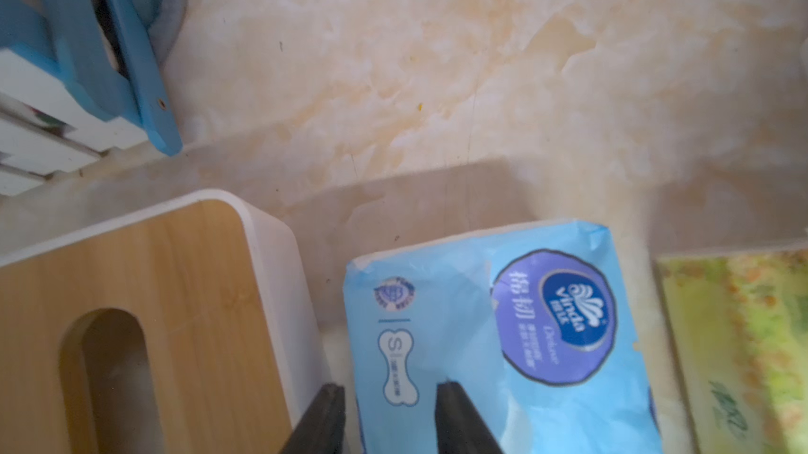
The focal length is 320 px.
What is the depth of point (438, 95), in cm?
18.4
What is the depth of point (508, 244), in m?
0.123
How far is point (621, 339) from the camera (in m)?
0.116
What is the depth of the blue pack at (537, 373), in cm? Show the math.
True size ~ 10.4 cm
Edges: (356, 395), (643, 361)
Apparent size = sqrt((643 - 356)**2 + (395 - 361)**2) = 289 px
Depth = focal length * true size / apparent size = 320 * 10.4 / 289 = 11.5 cm
